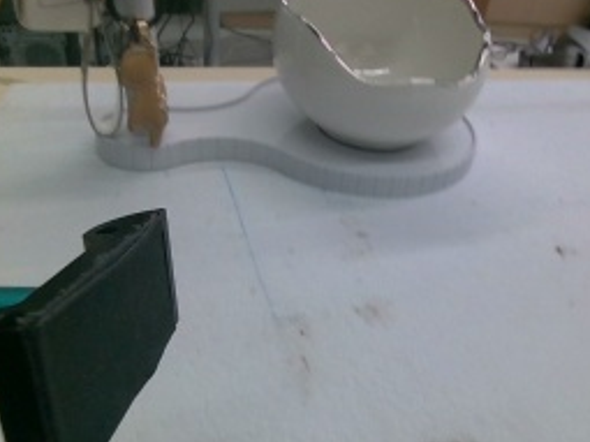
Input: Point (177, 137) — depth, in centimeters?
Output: 30.7 cm
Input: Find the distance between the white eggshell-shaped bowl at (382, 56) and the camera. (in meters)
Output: 0.357 m
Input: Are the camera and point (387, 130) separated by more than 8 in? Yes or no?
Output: yes
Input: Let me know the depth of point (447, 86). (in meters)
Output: 0.265 m
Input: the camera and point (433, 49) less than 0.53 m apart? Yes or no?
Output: yes
